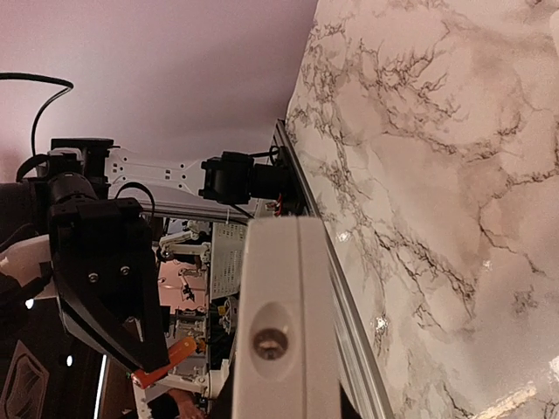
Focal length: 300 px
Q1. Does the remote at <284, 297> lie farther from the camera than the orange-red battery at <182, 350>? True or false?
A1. false

